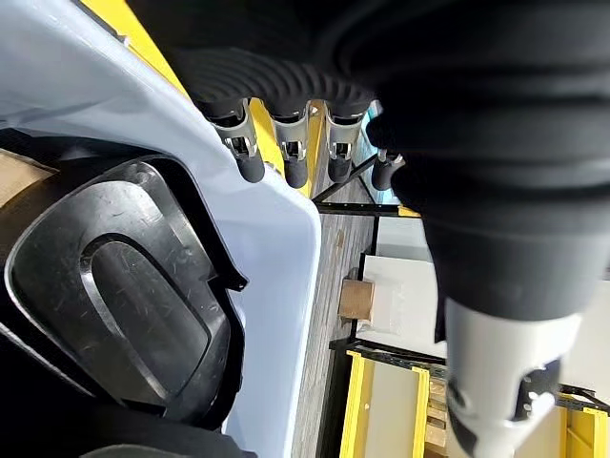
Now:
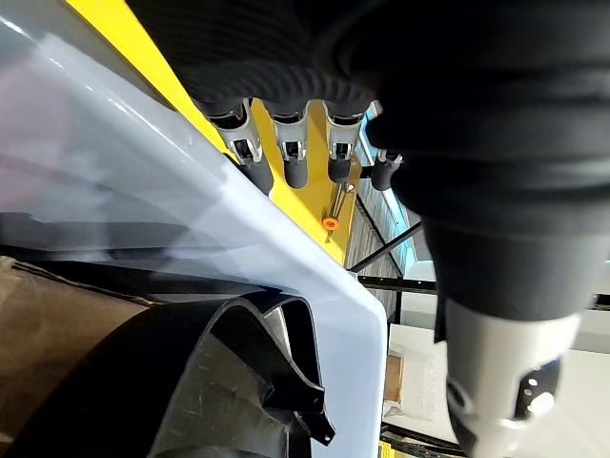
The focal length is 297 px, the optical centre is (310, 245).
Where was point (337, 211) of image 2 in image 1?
hidden
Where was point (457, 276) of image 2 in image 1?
on the gripper
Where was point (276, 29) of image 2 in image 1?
on the gripper
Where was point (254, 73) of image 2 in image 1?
on the gripper
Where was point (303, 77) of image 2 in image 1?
on the gripper
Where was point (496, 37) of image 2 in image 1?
on the gripper
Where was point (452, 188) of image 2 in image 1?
on the gripper
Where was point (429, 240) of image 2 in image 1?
on the gripper
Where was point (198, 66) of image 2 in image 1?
on the gripper
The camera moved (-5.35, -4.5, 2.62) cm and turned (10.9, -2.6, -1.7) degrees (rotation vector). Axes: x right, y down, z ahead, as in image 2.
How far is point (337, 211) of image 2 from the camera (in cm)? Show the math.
In image 1: hidden, so can't triangulate
Depth: about 74.6 cm
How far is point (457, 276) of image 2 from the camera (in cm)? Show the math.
In image 1: it moves with the camera, so can't triangulate
Depth: about 6.8 cm
